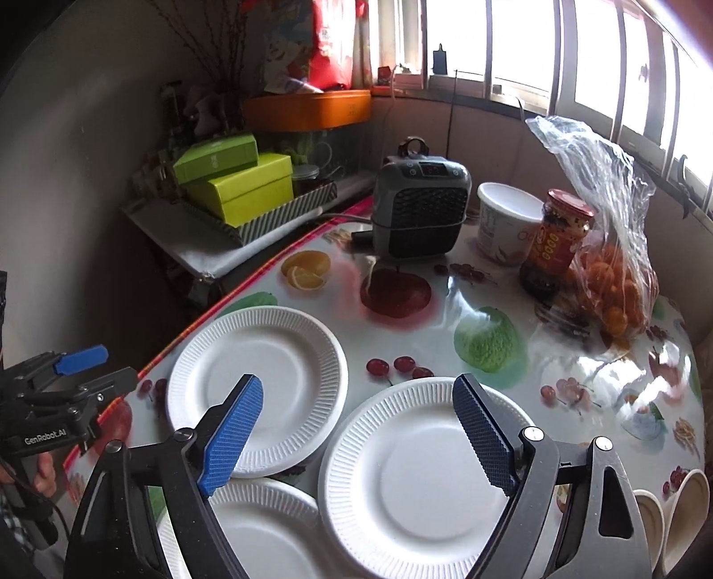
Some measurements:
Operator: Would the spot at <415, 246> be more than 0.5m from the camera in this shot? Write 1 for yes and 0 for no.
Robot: 0
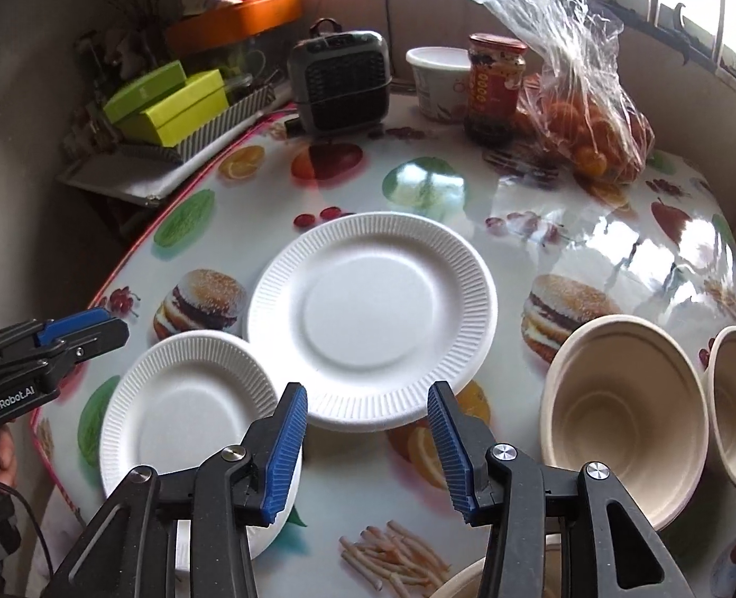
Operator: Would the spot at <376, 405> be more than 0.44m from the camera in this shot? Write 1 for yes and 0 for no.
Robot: 0
